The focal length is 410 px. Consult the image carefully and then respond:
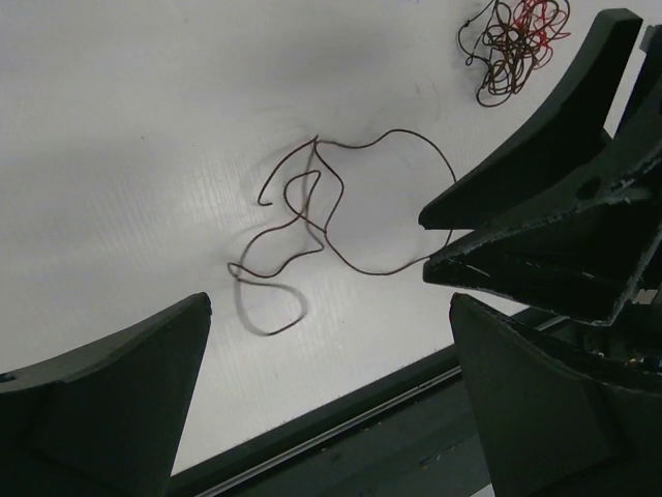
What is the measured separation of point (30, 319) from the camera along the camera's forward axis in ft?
0.82

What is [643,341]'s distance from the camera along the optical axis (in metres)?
0.45

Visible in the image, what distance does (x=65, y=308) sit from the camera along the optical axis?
25.6cm

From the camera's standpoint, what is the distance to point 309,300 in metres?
0.32

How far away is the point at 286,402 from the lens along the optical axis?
0.33 meters

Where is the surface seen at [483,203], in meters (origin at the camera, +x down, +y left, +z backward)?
(-0.026, -0.075, -0.204)

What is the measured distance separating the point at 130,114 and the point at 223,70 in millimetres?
68

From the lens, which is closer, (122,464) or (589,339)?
(122,464)

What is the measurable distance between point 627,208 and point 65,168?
0.29m

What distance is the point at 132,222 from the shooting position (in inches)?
10.43

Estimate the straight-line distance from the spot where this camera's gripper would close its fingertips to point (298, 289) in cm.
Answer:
17.0

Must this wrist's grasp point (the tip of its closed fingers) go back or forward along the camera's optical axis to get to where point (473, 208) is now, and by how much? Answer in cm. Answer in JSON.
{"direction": "forward", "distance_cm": 5.8}

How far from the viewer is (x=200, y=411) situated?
0.30 meters

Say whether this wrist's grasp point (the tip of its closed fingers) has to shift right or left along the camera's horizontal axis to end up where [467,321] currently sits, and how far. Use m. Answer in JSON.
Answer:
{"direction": "right", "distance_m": 0.045}

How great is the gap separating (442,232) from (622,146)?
0.749 ft

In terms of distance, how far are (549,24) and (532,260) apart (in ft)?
1.08

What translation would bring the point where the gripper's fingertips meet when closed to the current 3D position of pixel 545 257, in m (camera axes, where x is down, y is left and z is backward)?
(-0.016, -0.089, -0.018)

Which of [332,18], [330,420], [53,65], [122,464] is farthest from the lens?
[330,420]

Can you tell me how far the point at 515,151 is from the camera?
0.608 ft

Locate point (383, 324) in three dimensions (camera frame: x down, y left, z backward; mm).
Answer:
(60, -43, -353)

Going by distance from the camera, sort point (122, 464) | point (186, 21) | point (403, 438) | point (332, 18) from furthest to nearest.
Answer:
point (403, 438) > point (332, 18) > point (186, 21) > point (122, 464)

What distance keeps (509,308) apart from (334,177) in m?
0.23

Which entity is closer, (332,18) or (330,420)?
(332,18)

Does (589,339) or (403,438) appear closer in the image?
(403,438)

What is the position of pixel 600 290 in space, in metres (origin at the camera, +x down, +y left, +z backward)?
(0.015, -0.111, -0.167)

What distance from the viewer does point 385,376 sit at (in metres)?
0.36

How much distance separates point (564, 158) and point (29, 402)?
20.3 cm
